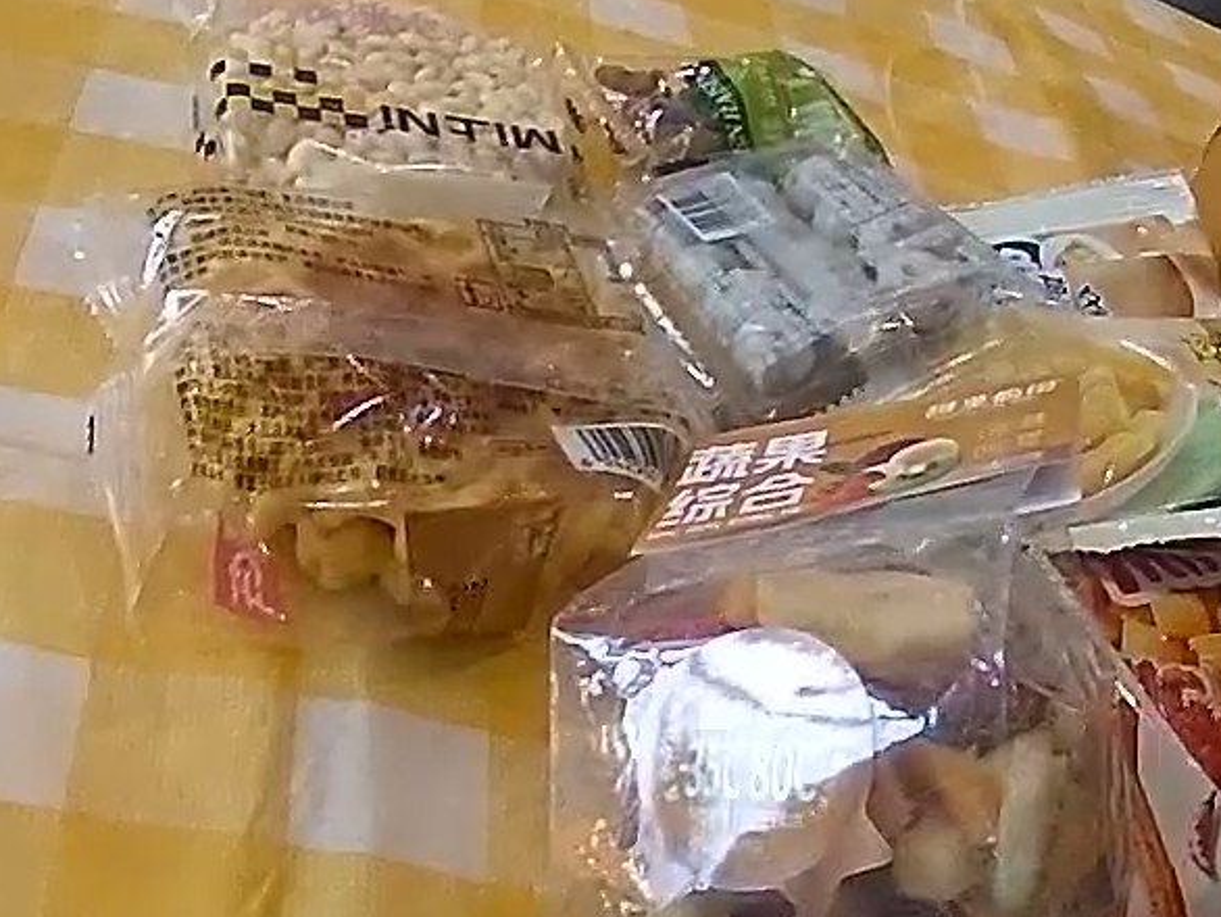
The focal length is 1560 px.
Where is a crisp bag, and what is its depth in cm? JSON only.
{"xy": [399, 417], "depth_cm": 23.8}
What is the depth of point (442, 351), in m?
0.244
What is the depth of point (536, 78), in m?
0.338
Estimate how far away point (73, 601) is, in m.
0.237
